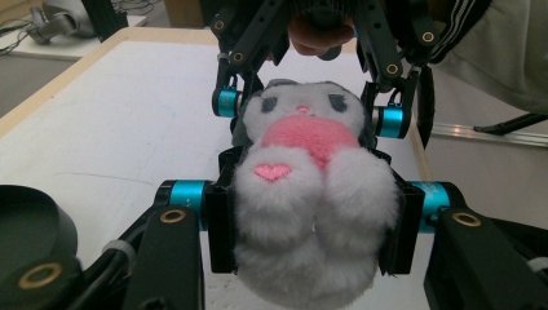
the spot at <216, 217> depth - 0.076 meters.
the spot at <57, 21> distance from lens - 1.809 meters.
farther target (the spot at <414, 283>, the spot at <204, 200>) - The spot at <414, 283>.
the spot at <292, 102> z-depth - 0.097 meters.
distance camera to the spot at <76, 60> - 1.802 meters.
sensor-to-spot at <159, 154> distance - 0.326 meters.
